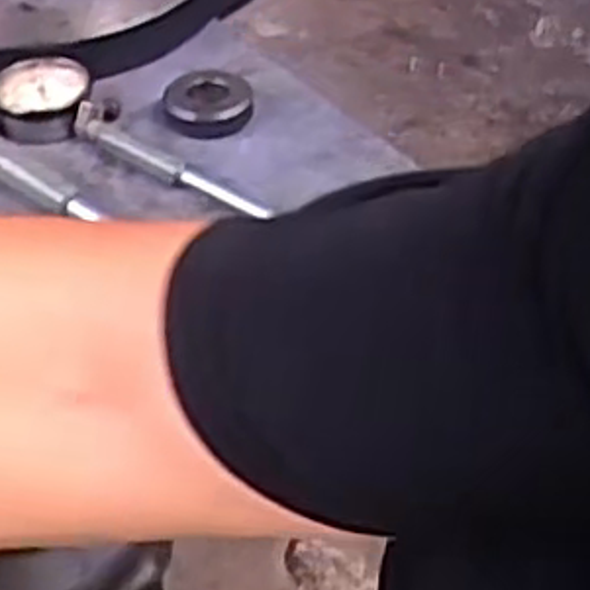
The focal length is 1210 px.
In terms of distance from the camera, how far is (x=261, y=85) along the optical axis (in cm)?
73.0

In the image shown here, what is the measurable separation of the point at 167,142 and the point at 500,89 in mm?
885

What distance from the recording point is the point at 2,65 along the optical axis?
0.73m

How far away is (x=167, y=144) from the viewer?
683mm

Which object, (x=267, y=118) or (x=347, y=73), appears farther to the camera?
(x=347, y=73)

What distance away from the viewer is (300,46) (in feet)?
5.33

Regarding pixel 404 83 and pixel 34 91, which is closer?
pixel 34 91

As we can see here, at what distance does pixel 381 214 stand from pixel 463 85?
1.25 meters

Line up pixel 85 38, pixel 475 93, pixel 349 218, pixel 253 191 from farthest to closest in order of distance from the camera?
pixel 475 93 → pixel 85 38 → pixel 253 191 → pixel 349 218

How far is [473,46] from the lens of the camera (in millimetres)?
1586

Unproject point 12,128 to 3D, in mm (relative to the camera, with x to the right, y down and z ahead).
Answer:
(-159, -95, 689)

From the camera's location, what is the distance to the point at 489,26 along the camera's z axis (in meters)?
1.62

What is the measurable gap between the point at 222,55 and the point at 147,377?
0.46 meters

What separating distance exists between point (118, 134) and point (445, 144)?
32.70 inches

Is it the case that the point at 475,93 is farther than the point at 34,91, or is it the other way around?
the point at 475,93

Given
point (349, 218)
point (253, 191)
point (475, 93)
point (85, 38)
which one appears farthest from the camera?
point (475, 93)

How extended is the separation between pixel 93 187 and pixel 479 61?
973mm

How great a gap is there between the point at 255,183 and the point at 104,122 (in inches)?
3.85

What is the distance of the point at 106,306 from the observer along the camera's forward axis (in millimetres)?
335

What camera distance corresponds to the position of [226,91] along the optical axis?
71.3cm

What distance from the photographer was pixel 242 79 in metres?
0.72

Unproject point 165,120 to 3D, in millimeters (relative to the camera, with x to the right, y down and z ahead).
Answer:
(-75, -101, 697)

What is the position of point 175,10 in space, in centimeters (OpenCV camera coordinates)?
(-7.5, -17.8, 74.9)
